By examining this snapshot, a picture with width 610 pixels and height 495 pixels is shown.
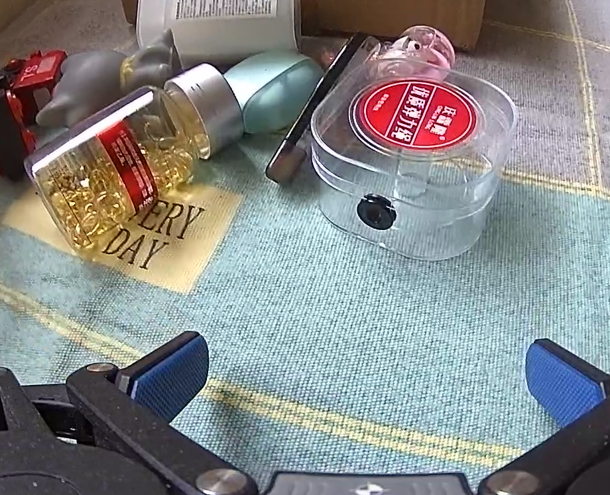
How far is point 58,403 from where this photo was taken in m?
0.087

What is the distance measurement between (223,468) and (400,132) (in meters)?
0.137

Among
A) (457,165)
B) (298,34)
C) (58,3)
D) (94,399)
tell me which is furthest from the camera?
(58,3)

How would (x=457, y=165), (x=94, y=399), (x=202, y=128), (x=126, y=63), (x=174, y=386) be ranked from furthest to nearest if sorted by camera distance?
(x=126, y=63)
(x=202, y=128)
(x=457, y=165)
(x=174, y=386)
(x=94, y=399)

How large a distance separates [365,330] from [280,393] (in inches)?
1.44

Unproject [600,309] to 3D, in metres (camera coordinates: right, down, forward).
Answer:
(0.111, 0.025, 0.163)

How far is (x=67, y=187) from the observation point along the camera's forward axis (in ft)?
0.590

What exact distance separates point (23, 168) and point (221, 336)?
15.3cm

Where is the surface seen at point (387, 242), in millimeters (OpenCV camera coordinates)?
(31, -2, 183)

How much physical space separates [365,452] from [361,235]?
82mm

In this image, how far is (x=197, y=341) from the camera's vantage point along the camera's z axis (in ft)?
0.424

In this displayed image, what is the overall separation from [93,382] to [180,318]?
9.0 cm

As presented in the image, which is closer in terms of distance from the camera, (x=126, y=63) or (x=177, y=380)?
(x=177, y=380)

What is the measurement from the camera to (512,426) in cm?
14.2

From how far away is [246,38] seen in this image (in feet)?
0.766

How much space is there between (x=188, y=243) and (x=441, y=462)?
0.418ft

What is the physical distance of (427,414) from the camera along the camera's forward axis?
148mm

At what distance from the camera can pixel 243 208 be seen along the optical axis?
209 millimetres

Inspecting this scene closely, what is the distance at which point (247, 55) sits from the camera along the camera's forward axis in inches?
9.74

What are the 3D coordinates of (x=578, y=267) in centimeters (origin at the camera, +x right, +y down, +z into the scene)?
(10.8, 0.9, 17.5)

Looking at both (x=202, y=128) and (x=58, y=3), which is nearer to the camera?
(x=202, y=128)

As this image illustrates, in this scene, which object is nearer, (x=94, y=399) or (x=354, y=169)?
(x=94, y=399)

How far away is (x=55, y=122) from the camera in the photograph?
21.7 centimetres
